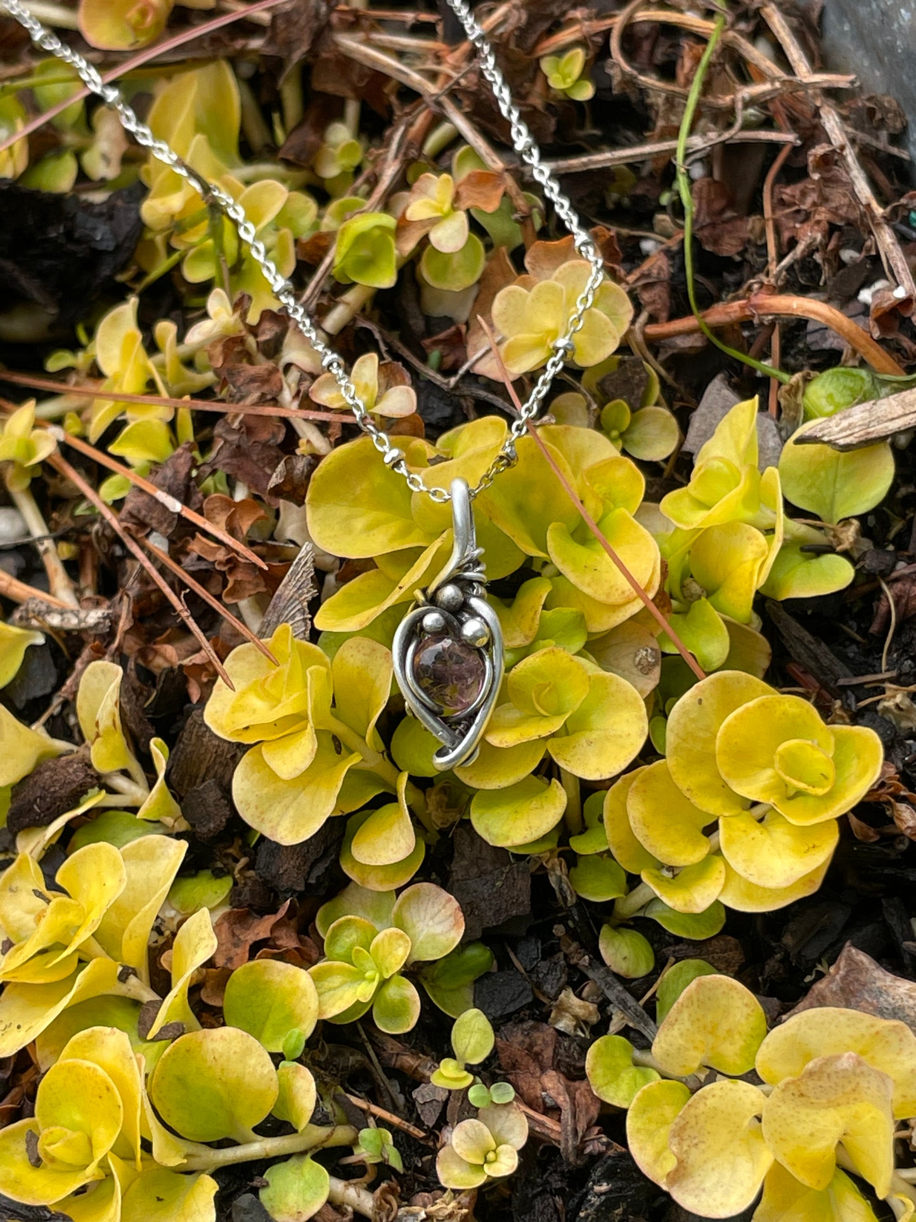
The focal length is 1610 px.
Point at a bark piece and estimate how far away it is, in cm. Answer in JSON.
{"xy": [51, 791], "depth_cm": 19.0}
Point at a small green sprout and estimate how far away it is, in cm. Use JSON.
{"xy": [383, 954], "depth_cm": 17.2}
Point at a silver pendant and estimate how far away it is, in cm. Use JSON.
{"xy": [453, 648], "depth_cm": 17.8}
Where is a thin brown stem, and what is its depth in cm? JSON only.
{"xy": [782, 311], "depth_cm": 19.8}
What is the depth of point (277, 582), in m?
0.194
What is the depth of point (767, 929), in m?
0.177
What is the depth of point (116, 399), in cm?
20.9
